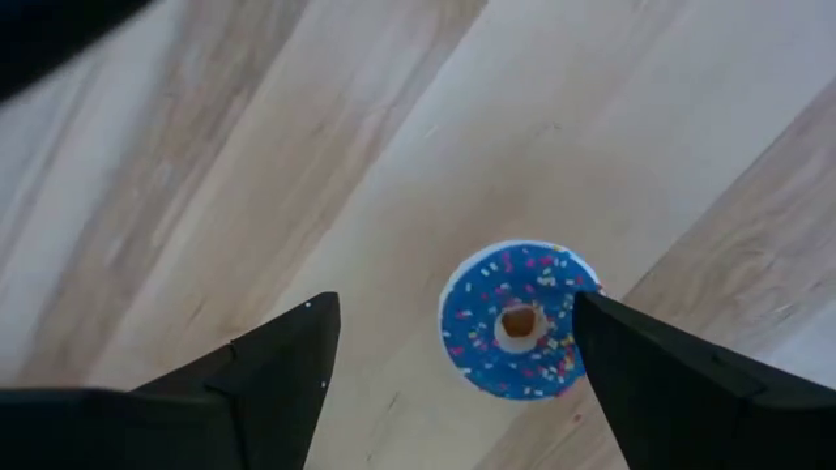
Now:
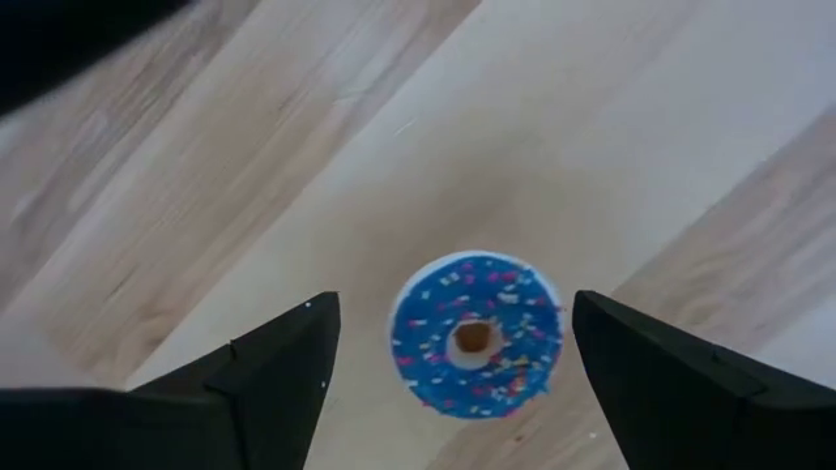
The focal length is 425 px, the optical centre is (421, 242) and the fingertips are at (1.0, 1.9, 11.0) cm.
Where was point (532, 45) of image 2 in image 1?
[539, 39]
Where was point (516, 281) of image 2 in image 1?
[553, 264]
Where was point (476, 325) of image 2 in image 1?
[522, 310]
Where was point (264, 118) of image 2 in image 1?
[304, 141]
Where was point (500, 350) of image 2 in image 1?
[546, 332]
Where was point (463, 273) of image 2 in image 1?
[501, 263]
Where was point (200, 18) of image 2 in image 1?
[239, 61]
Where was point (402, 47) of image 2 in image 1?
[418, 62]
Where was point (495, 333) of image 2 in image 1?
[539, 316]
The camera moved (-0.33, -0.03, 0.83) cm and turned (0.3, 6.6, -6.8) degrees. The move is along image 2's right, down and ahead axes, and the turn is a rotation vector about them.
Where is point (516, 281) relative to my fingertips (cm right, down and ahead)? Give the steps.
Same point in image 1: (553, 264)
Lens distortion: small
Corrected for the turn = (553, 264) rotated by (-0.3, -6.6, 6.8) degrees = (498, 278)
Parallax in x = 498 − 516 = -18 px
Pixels from centre = 498 − 421 = 77 px
Depth = (focal length × move right − pixels from centre × move ahead) ÷ parallax = (425 × (-0.33) − 77 × 0.83) ÷ (-18) = (-140.25 − 63.91) ÷ (-18) = -204.16 ÷ (-18) = 11.3 cm
Right of the camera = (x − centre x) × depth ÷ focal length = (516 − 421) × 11.3 ÷ 425 = 2.5 cm
Down from the camera = (y − centre y) × depth ÷ focal length = (281 − 242) × 11.3 ÷ 425 = 1.0 cm
From the fingertips = (right, down, depth) − fingertips = (2.5, 1.0, 11.3) − (1.0, 1.9, 11.0) = (1.5, -0.9, 0.3) cm
Between the fingers? maybe
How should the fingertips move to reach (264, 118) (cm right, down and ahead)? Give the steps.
Same point in image 1: (304, 141)
Lens distortion: small
Corrected for the turn = (304, 141) rotated by (-0.3, -6.6, 6.8) degrees = (263, 123)
Parallax in y = 123 − 118 = 5 px, too small to triangulate
Estimated depth ≈ 11.9 cm
Right of the camera = (x − centre x) × depth ÷ focal length = (264 − 421) × 11.9 ÷ 425 = -4.4 cm
Down from the camera = (y − centre y) × depth ÷ focal length = (118 − 242) × 11.9 ÷ 425 = -3.5 cm
From the fingertips = (right, down, depth) − fingertips = (-4.4, -3.5, 11.9) − (1.0, 1.9, 11.0) = (-5.4, -5.4, 0.9) cm
Between the fingers? no
